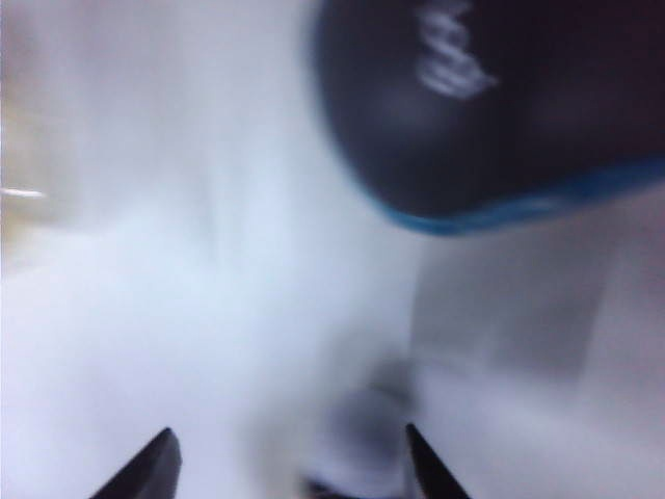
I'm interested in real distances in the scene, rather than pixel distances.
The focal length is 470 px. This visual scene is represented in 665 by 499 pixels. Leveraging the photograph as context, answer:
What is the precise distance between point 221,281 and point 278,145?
0.153ft

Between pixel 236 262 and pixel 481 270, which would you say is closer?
pixel 481 270

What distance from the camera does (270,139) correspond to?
0.12m

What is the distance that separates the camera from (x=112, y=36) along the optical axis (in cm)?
13.2

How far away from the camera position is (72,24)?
137 millimetres

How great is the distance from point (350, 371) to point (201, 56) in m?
0.09

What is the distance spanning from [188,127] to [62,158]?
0.06 metres

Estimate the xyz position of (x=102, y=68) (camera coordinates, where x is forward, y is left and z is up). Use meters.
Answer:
(0.137, 0.068, 0.052)

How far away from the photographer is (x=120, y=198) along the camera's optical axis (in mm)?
150

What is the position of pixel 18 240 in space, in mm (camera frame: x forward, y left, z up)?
(180, 121, 3)

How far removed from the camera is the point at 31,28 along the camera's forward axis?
145 mm

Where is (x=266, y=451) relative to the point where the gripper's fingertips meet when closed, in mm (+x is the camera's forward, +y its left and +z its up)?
(60, 15, -30)

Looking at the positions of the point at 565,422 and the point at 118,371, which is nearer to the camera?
the point at 565,422

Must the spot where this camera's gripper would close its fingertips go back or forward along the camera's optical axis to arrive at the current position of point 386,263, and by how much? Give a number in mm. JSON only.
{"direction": "forward", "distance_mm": 21}

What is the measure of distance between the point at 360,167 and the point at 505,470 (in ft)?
0.28

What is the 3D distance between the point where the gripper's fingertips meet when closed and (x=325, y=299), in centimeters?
4.0

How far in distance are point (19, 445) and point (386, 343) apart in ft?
0.70

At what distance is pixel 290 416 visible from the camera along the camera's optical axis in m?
0.15

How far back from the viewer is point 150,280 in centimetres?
15.5

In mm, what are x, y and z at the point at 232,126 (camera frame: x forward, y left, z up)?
(124, 28, 32)

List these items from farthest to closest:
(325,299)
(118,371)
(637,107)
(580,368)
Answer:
1. (118,371)
2. (325,299)
3. (580,368)
4. (637,107)

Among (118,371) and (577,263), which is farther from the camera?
(118,371)

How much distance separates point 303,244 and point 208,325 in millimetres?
48

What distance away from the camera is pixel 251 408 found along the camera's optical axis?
0.501 feet

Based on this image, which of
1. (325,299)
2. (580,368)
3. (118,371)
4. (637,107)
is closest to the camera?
(637,107)

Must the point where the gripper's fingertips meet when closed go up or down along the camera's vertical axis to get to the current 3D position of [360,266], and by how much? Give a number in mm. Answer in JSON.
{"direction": "up", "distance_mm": 32}

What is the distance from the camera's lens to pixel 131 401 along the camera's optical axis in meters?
0.18
